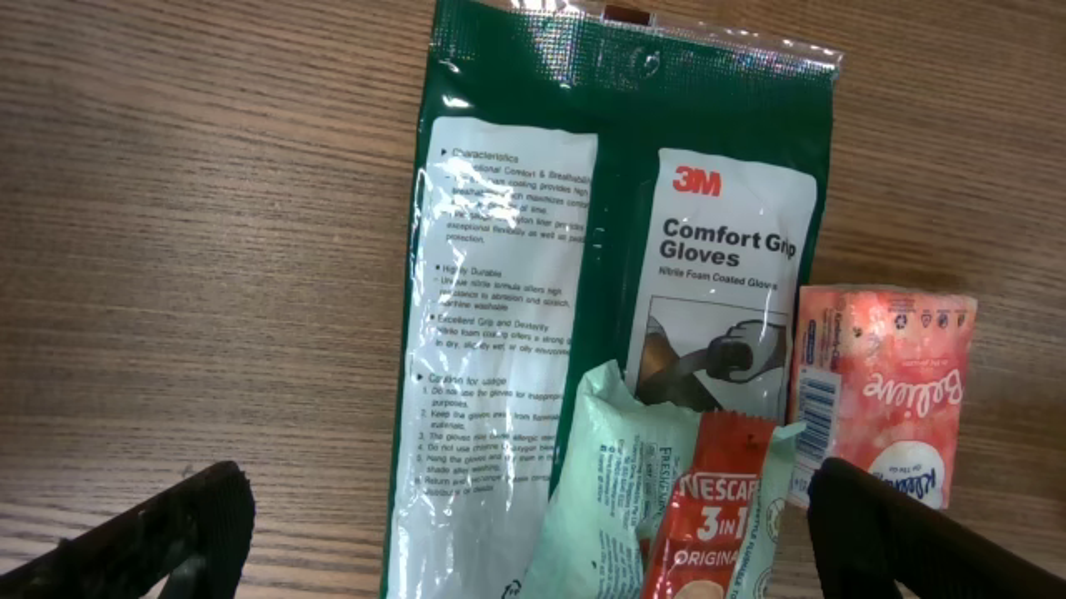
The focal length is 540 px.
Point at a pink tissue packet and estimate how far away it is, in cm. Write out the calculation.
Position in the image: (883, 335)
Endpoints: (792, 391), (960, 409)
Span in the image = sqrt((960 - 792)^2 + (409 - 391)^2) = 169 px
True span: about 5.5 cm
Depth = focal length * true span / span in the image = 540 * 5.5 / 169 = 17.6 cm
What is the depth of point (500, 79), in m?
0.168
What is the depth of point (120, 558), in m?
0.065
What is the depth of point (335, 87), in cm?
16.8
